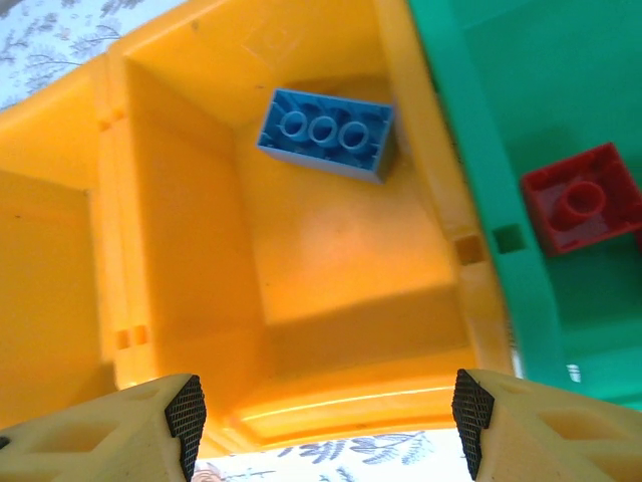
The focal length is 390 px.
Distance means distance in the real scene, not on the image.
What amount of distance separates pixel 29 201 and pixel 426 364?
0.258m

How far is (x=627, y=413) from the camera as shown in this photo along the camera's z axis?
68 mm

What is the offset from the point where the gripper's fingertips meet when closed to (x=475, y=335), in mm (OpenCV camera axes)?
(39, -10, 11)

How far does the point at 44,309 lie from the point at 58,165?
8.9cm

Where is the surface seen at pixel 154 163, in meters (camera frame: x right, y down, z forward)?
(-0.070, -0.032, 0.161)

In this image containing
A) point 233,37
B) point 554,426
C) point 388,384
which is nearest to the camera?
point 554,426

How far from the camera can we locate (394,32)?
0.386 feet

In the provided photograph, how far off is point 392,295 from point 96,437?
0.134 meters

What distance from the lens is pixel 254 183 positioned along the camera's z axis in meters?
0.217

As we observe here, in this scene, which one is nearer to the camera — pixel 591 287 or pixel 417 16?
pixel 417 16

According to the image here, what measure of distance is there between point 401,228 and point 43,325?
0.728 feet

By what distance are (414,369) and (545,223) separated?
73mm

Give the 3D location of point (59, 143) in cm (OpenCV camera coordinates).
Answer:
(-14.2, -5.3, 20.9)

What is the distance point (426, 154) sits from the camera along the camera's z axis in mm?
109

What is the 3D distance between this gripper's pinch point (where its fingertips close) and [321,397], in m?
0.058

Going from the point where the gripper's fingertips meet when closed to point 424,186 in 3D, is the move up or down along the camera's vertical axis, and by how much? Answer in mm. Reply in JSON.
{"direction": "up", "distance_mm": 51}

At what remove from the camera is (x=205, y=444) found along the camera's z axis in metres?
0.160

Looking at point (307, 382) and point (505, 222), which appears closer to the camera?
point (505, 222)

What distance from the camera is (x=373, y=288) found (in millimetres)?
186

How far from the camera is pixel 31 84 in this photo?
314 mm

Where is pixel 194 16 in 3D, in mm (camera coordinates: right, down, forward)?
(-50, -86, 150)

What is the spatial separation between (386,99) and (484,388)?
153 mm

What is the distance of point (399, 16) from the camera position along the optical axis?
11.8cm

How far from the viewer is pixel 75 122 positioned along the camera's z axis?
0.635 ft

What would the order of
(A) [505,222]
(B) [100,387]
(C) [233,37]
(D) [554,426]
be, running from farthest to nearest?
(B) [100,387]
(C) [233,37]
(A) [505,222]
(D) [554,426]

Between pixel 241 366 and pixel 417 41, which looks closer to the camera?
pixel 417 41

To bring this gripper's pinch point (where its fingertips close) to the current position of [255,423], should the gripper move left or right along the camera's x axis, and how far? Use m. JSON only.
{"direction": "left", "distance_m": 0.029}
